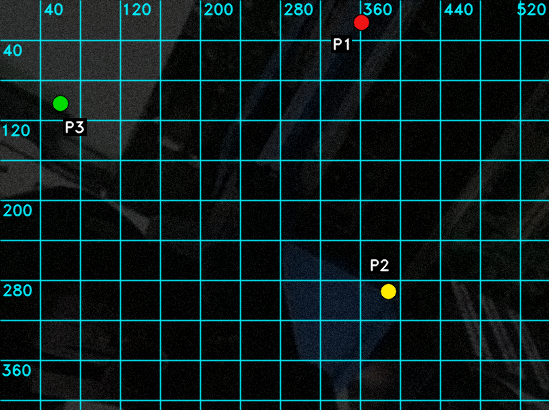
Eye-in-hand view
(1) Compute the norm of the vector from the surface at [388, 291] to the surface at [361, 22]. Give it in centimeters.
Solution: 4.7
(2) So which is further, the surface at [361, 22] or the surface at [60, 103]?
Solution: surface at [60, 103]
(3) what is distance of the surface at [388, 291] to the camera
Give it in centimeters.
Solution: 13.9
